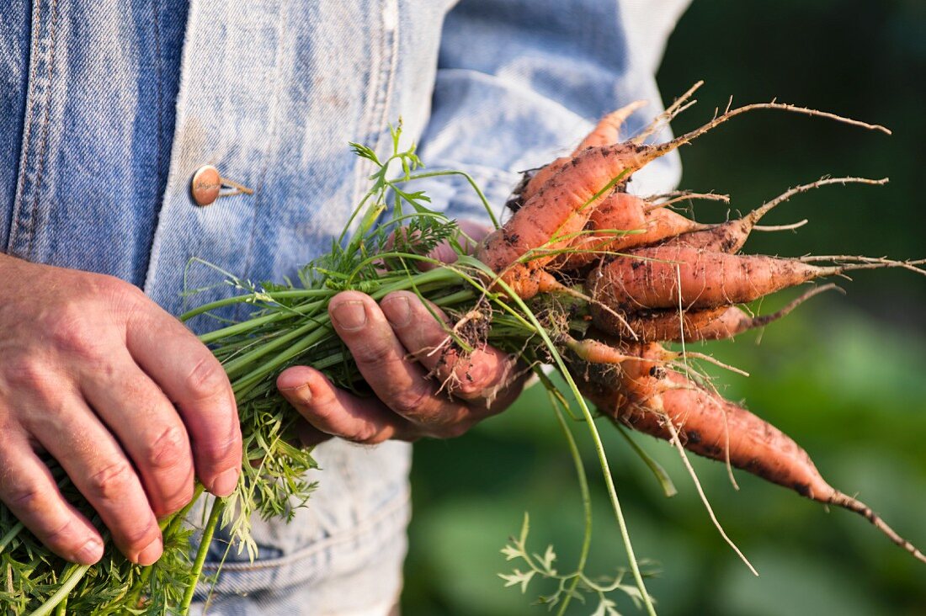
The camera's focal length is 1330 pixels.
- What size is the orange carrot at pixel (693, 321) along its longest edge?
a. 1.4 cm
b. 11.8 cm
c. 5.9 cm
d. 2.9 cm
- b.
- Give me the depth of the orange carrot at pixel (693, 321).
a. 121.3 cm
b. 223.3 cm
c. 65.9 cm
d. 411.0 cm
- c.
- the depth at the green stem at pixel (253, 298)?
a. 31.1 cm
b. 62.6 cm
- b.
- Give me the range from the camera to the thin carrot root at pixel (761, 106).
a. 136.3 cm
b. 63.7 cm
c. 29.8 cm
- b.
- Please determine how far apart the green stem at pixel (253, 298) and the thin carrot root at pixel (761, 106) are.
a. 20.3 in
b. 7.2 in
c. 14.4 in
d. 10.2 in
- d.
